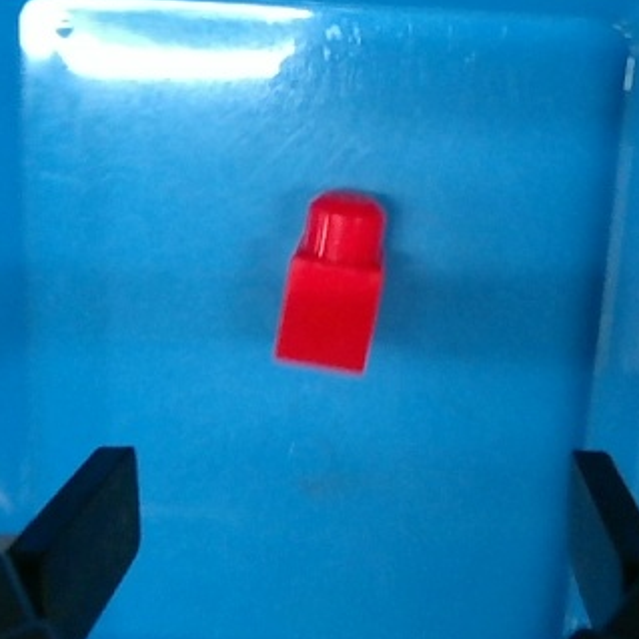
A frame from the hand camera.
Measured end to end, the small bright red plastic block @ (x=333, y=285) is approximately 6.1 centimeters.
